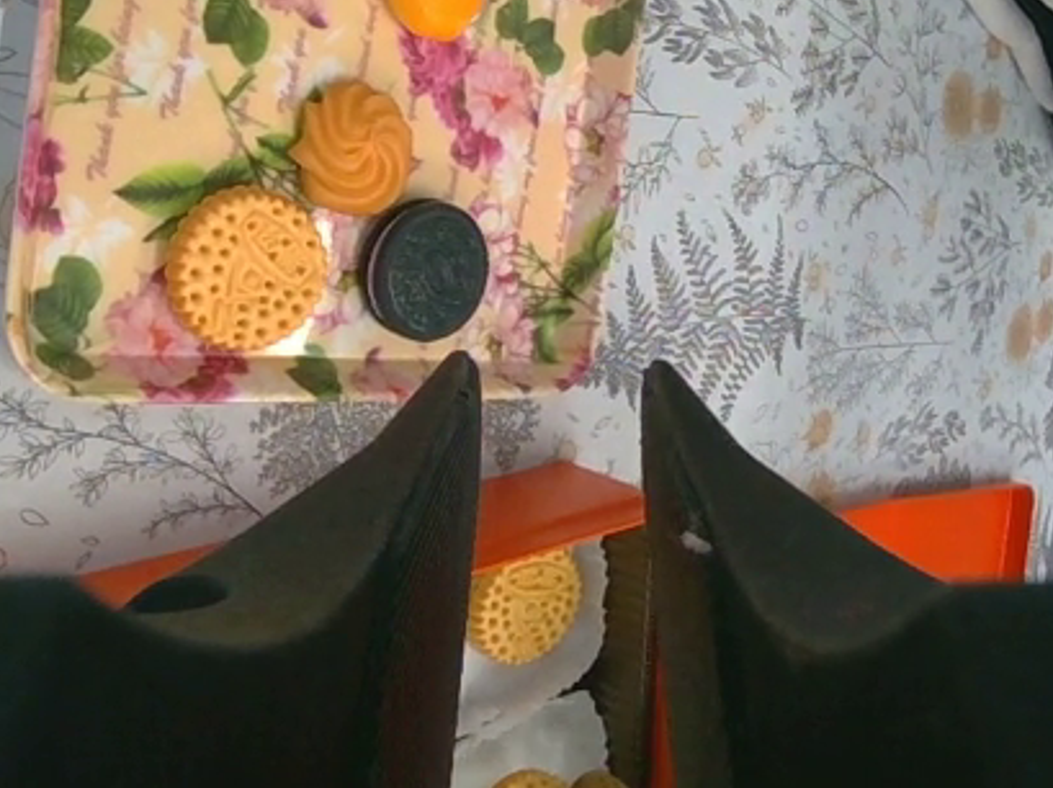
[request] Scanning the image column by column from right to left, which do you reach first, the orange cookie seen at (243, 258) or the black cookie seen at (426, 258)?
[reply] the black cookie
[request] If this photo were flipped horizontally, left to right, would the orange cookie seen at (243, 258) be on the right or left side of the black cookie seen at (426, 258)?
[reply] right
